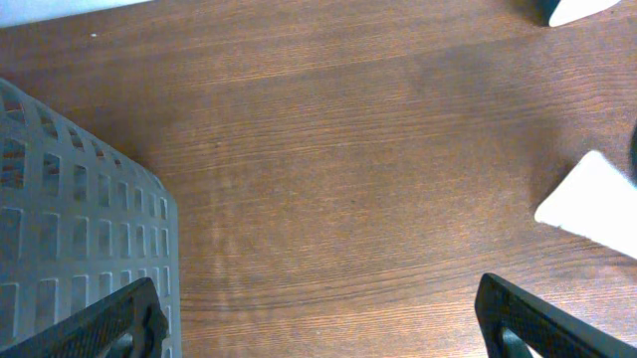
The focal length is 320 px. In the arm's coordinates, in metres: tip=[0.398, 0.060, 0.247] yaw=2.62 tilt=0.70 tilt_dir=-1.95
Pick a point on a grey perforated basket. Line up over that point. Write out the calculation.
Grey perforated basket: at (70, 219)
Going straight down, the gripper lands at: (346, 268)
Error right in the picture ≈ -0.164 m
Error up in the picture ≈ 0.031 m
Picture right, in the arm's axes = (cos(yaw), sin(yaw)) = (cos(2.62), sin(2.62)) = (-0.867, 0.498)
Picture up, in the arm's axes = (-sin(yaw), cos(yaw)) = (-0.498, -0.867)
Move = error right × picture right + error up × picture up = -0.164 × (-0.867, 0.498) + 0.031 × (-0.498, -0.867) = (0.127, -0.109) m
Goal = tip + move = (0.398, 0.060) + (0.127, -0.109) = (0.525, -0.049) m
Distance to move = √(0.127² + (-0.109)²) = 0.167 m
Lined up to begin with (within 0.02 m)? 0.167 ≥ 0.02, so no
